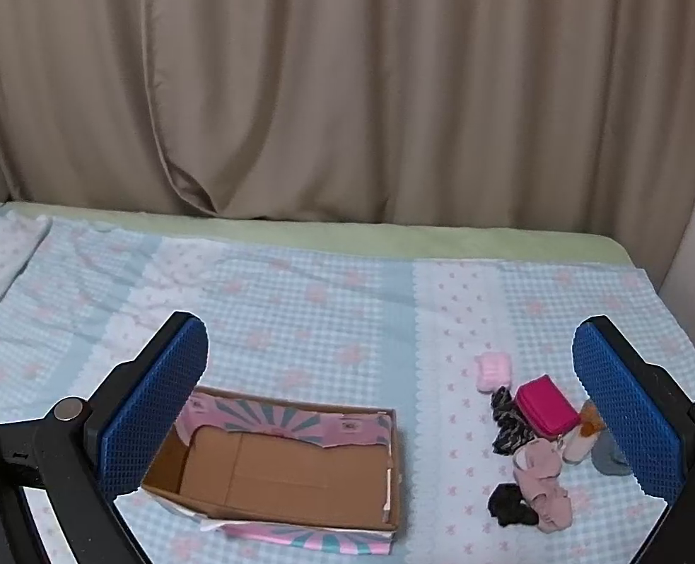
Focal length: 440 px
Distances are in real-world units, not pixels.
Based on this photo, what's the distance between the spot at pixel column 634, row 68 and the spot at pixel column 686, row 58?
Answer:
around 130 mm
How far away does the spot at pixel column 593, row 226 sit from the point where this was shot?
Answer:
around 1012 mm
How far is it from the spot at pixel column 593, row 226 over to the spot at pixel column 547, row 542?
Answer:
around 843 mm
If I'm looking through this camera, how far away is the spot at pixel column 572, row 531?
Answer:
around 457 mm
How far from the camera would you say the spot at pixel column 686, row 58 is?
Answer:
around 618 mm
